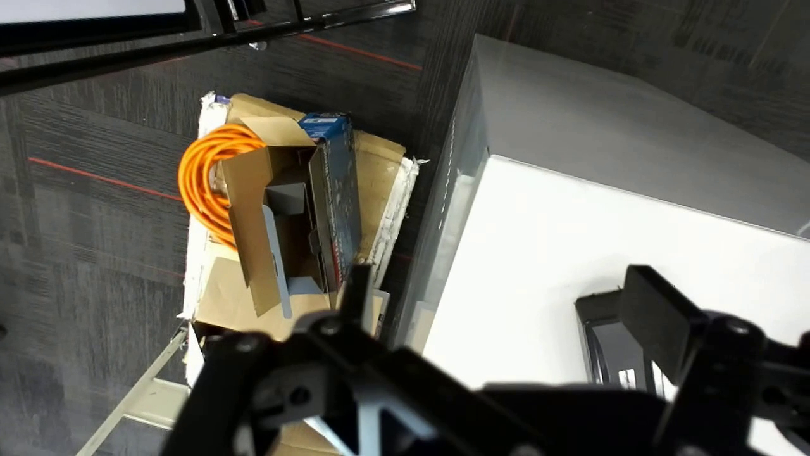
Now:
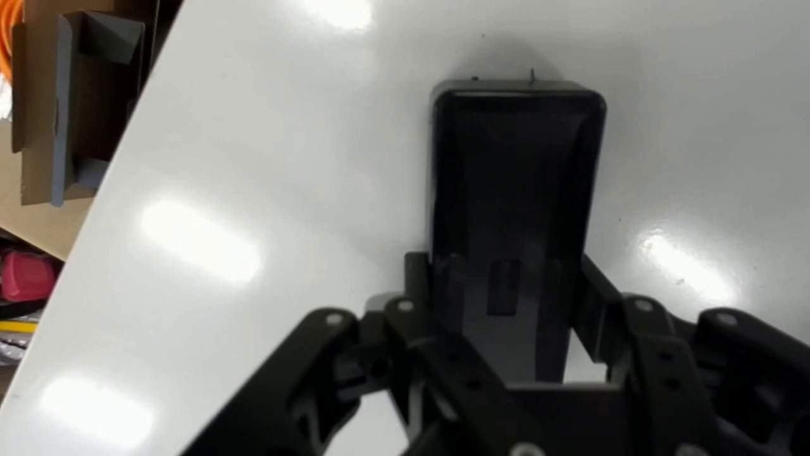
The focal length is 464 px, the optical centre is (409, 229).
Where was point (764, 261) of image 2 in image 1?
hidden
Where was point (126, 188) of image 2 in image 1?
hidden
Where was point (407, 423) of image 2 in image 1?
on the gripper
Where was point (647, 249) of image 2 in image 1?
hidden
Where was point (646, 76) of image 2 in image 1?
hidden
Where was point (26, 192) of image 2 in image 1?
[258, 309]
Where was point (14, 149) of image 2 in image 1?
[246, 285]
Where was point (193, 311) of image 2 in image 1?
hidden
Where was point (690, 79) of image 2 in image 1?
[667, 278]
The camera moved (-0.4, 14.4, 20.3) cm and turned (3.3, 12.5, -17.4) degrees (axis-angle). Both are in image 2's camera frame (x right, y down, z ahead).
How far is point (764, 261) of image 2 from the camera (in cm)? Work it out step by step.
In image 1: hidden, so can't triangulate
Depth by eye ≈ 17.3 cm
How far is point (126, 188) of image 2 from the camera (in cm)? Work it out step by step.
In image 1: hidden, so can't triangulate
Depth by eye ≈ 17.2 cm
